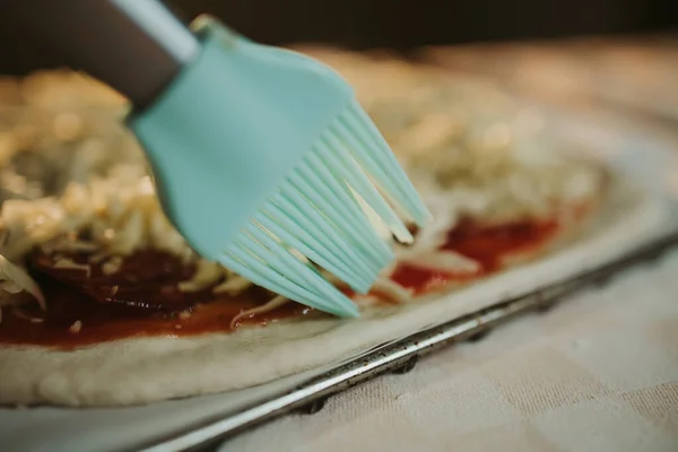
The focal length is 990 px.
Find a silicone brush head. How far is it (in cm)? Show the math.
Position in the image: (277, 171)
Opposite edges: (180, 76), (379, 270)
Apparent size = sqrt((379 - 180)^2 + (270 - 76)^2) = 278 px
Actual size: about 5.9 cm
Depth = focal length * actual size / apparent size = 990 * 5.9 / 278 = 21.0 cm
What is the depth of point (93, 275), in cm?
24.6
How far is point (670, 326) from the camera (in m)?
0.254
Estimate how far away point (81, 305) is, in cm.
23.9
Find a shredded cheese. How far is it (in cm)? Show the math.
Position in the image: (259, 310)
Opposite edges: (231, 323), (286, 298)
Apparent size = sqrt((286 - 231)^2 + (323 - 298)^2) = 60 px
Actual size: about 1.5 cm
Depth = focal length * actual size / apparent size = 990 * 1.5 / 60 = 24.8 cm
